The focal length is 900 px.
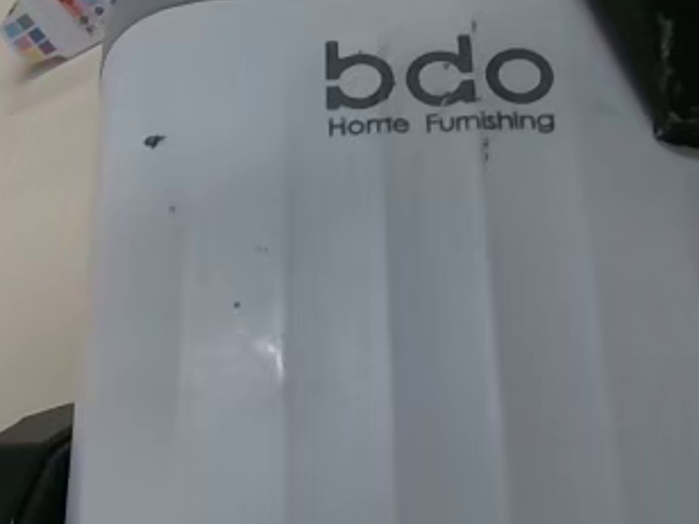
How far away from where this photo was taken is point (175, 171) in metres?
0.076

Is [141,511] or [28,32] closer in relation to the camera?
[141,511]

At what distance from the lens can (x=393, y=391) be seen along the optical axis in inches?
2.54

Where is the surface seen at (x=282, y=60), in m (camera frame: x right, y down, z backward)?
(-0.006, -0.018, -0.081)

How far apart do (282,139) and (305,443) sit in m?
0.026

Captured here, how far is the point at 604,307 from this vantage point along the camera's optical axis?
67mm

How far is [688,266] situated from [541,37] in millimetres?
24

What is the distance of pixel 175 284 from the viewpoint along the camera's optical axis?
0.071 metres

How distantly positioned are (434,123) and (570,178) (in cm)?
1.2

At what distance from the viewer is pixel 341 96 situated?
7.8cm

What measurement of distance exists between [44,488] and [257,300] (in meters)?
0.023

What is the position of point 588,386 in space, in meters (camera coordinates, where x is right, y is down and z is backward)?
(0.018, 0.009, -0.065)

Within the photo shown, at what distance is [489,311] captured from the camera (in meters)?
0.067

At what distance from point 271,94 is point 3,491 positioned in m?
0.040

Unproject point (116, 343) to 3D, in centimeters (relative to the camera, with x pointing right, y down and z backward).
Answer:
(-1.9, 0.7, -7.1)

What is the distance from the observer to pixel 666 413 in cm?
6.5

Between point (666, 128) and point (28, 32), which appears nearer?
point (666, 128)

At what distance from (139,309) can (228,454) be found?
0.049ft

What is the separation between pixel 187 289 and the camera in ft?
0.231

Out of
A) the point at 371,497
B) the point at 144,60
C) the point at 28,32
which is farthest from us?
the point at 28,32

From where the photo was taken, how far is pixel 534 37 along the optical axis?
80 mm

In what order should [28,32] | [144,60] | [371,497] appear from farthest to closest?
[28,32], [144,60], [371,497]
